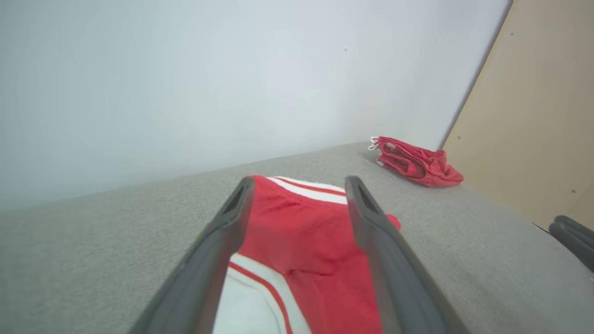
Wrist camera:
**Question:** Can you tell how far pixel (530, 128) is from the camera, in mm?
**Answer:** Around 790 millimeters

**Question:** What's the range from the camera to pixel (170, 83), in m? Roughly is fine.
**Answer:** Around 0.41 meters

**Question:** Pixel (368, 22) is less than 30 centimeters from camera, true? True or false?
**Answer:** False

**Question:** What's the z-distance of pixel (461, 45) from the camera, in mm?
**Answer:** Around 859 millimeters

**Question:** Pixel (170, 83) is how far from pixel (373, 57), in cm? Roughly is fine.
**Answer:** Around 55 centimeters

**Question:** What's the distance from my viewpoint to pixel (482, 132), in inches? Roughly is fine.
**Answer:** Around 36 inches

